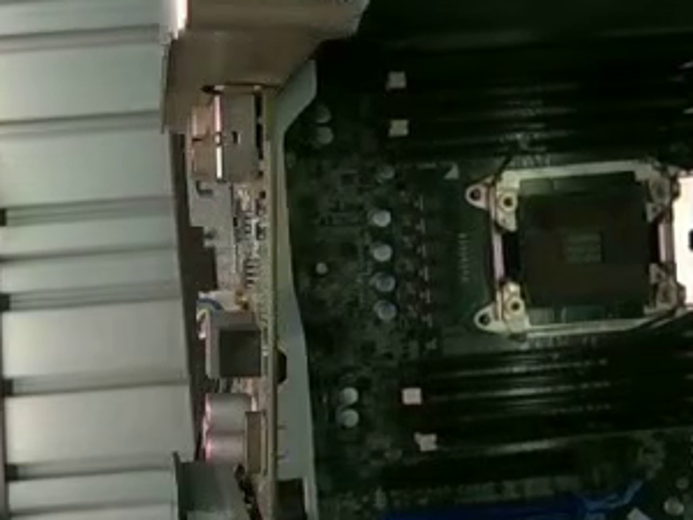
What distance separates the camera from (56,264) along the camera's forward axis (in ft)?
1.33

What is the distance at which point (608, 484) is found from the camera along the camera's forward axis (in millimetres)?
434

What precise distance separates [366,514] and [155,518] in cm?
9.7

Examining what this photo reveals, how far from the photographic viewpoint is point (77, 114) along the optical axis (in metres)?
0.41

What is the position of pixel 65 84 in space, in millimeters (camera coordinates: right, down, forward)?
(-129, -81, 407)

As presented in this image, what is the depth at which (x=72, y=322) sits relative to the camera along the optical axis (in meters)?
0.41

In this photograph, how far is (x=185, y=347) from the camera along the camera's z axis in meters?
0.41

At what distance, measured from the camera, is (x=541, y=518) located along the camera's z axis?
0.43m

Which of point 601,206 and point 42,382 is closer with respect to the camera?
point 42,382

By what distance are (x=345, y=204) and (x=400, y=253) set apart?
0.108ft

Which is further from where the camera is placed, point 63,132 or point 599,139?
point 599,139

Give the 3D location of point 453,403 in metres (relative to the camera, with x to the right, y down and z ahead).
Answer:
(0.047, 0.064, 0.419)

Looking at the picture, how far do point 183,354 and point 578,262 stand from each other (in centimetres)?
18.3

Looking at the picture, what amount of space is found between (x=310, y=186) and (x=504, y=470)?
6.11 inches

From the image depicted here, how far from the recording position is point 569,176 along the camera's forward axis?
0.43 metres

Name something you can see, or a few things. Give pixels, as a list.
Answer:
- gpu (232,329)

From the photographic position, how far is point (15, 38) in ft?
1.32
